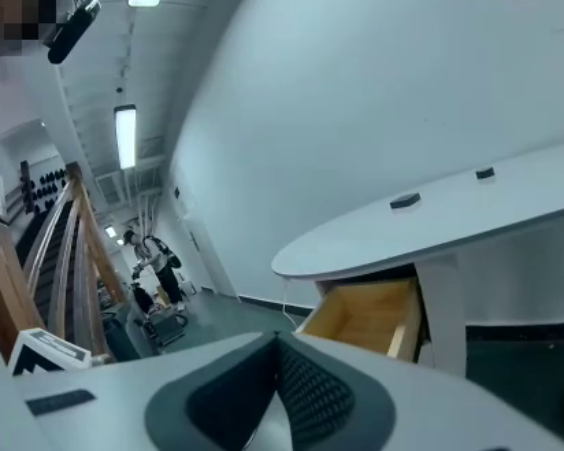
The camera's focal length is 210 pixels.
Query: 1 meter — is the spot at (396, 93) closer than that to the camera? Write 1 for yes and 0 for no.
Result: 1
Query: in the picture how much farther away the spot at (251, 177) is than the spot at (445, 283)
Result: 1.148 meters
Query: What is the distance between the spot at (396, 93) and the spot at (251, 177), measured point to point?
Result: 1.096 meters
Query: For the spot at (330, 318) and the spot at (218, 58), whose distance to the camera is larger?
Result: the spot at (218, 58)
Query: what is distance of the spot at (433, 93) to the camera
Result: 0.563 meters
